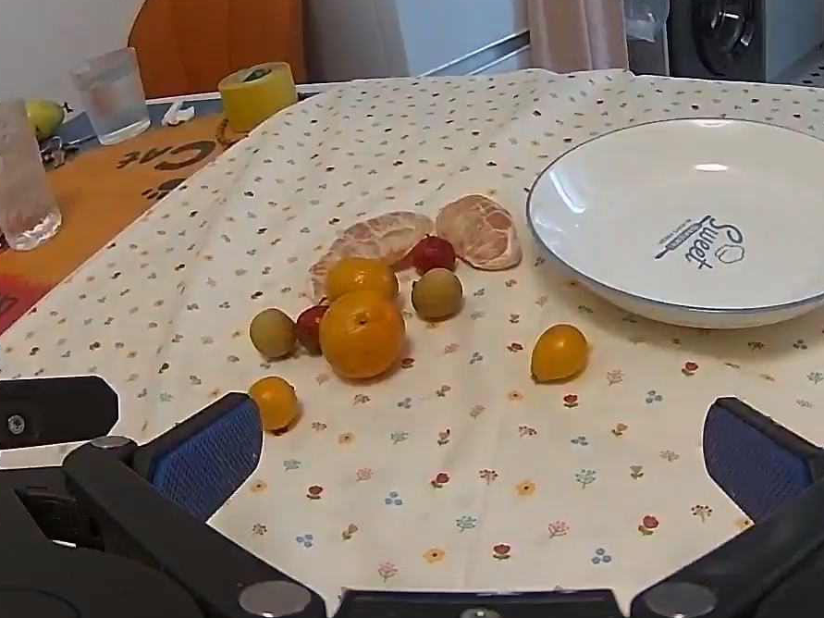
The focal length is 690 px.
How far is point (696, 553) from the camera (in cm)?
22.4
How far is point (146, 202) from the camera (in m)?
0.580
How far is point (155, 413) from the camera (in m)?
0.325
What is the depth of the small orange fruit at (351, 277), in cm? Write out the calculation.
True span ≈ 3.8 cm
Opposite edges: (326, 279), (395, 275)
Apparent span = √((395 - 326)² + (279 - 275)²) = 69 px
Distance from the camera = focal length · true span / apparent span = 690 · 3.8 / 69 = 38.0 cm
